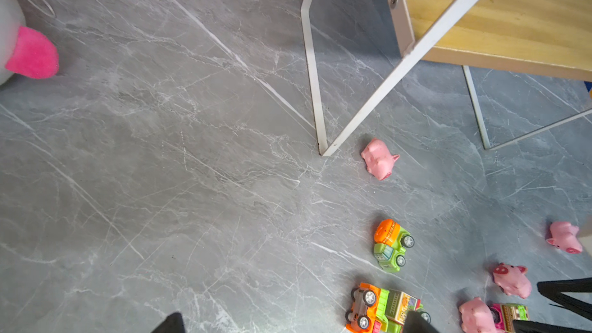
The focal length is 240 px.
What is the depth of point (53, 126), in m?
0.225
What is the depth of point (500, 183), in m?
0.374
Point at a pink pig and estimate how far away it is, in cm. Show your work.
Location: (377, 156)
Edges: (365, 148), (391, 169)
Apparent span = √((391 − 365)² + (169 − 148)²) = 33 px
Physical span ≈ 3.9 cm
Depth = focal length × physical span / apparent span = 240 × 3.9 / 33 = 28.4 cm
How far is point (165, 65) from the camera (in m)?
0.268
